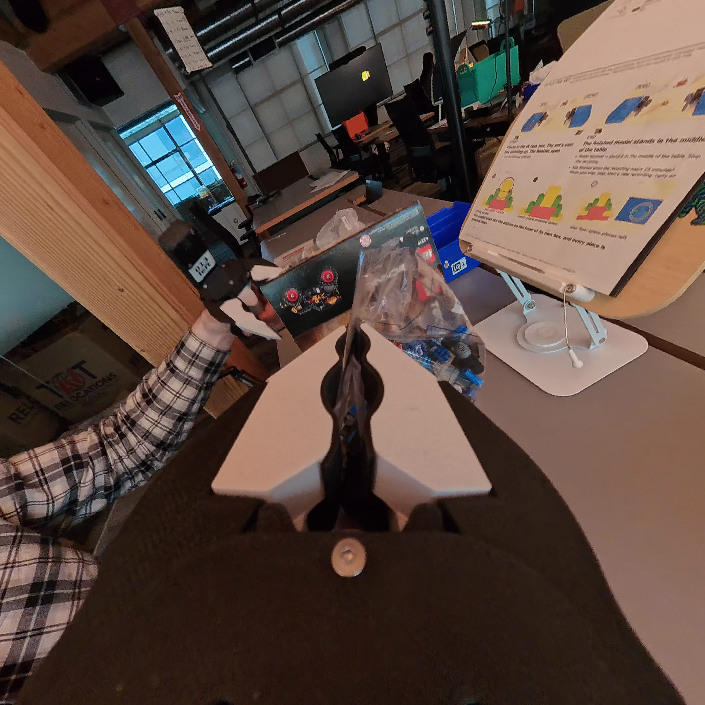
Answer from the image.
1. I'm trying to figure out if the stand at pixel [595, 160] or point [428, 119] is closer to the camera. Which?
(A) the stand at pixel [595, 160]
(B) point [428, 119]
(A) the stand at pixel [595, 160]
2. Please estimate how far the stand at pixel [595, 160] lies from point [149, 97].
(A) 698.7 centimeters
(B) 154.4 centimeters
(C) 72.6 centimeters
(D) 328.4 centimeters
(A) 698.7 centimeters
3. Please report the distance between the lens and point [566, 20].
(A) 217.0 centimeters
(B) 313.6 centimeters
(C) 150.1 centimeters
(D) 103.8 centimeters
(C) 150.1 centimeters
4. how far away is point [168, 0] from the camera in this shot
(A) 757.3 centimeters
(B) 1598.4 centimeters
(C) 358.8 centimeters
(C) 358.8 centimeters
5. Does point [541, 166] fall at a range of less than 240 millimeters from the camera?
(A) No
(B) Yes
(A) No
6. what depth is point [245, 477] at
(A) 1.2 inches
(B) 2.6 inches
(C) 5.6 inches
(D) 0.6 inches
(B) 2.6 inches
